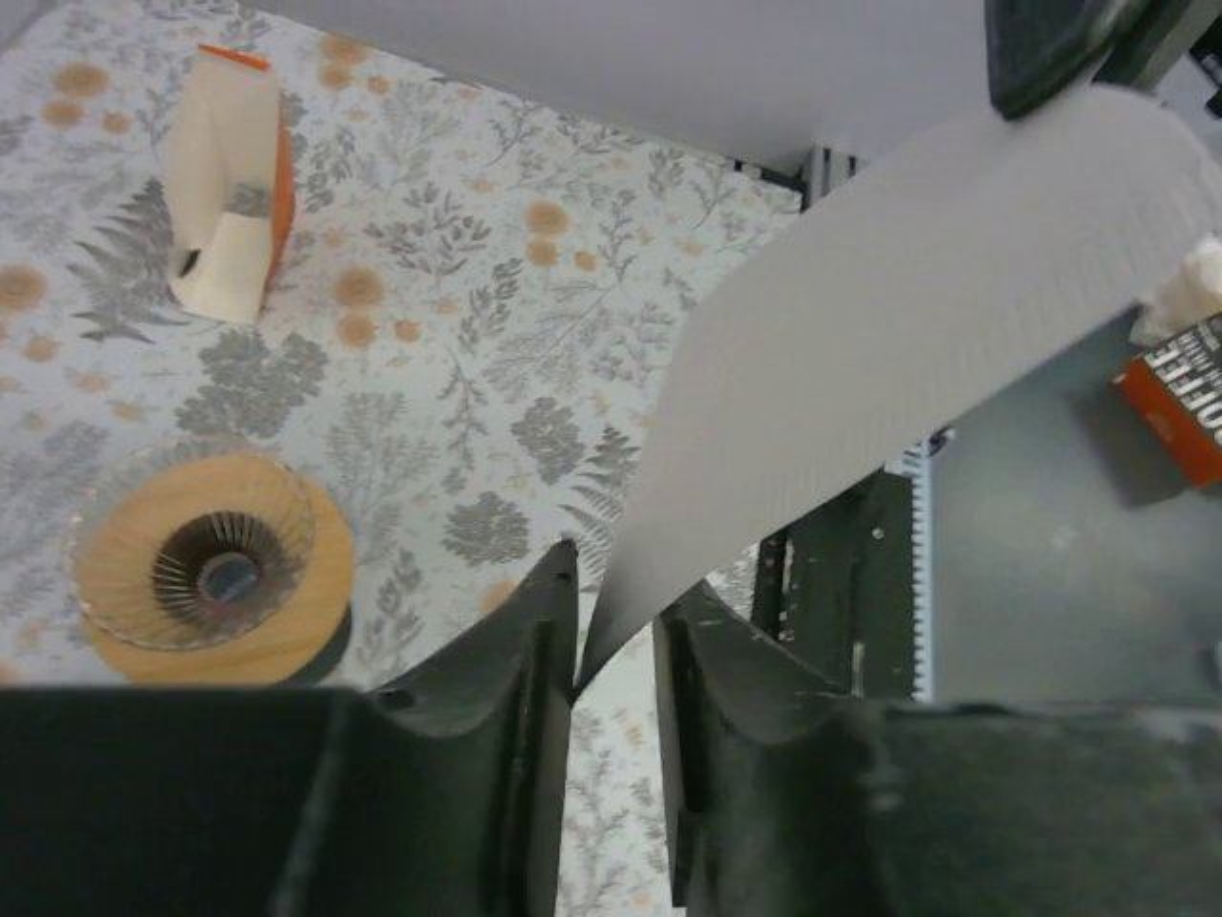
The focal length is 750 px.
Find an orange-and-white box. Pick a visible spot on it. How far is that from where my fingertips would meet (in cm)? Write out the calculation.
Where the fingertips would meet: pixel (612, 559), depth ≈ 14.9 cm
Orange-and-white box: pixel (231, 205), depth ≈ 60.9 cm
Ahead = object depth - fingertip depth = 60.9 - 14.9 = 46.0 cm
Right of the fingertips ≈ -31.9 cm
Down from the fingertips ≈ -22.9 cm
Straight-line distance = sqrt(ahead^2 + right^2 + down^2) = sqrt(46.0^2 + (-31.9)^2 + (-22.9)^2) = 60.5 cm
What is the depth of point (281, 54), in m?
0.688
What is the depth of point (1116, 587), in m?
0.656
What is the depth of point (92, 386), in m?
0.523
